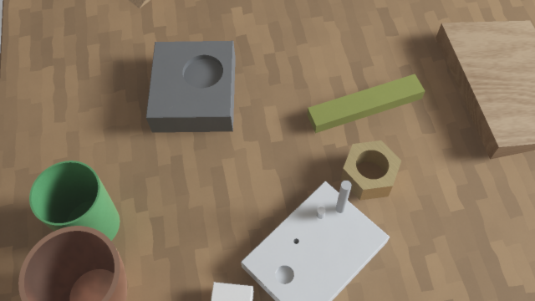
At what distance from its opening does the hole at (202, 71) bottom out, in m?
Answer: 0.006
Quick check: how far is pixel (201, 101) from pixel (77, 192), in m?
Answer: 0.117
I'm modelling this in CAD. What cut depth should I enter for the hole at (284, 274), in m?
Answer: 0.004
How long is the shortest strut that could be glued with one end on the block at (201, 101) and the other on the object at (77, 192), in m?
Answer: 0.066
